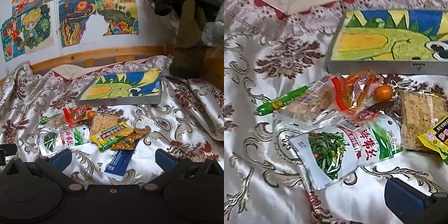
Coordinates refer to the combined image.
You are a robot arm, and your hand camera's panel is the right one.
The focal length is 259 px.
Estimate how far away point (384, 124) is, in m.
0.363
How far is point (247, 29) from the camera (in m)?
0.631
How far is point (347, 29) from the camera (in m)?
0.644
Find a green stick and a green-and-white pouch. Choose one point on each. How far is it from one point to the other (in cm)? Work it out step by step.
Green stick: at (282, 102), depth ≈ 44.7 cm
Green-and-white pouch: at (344, 151), depth ≈ 32.9 cm
Offset across the image ≈ 11.4 cm
Depth offset = 44.7 − 32.9 = 11.8 cm
Total distance = √(offset across the image² + depth offset²) = √(11.4² + 11.8²) = 16.4 cm
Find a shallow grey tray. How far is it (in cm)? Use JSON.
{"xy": [412, 67], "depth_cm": 45.4}
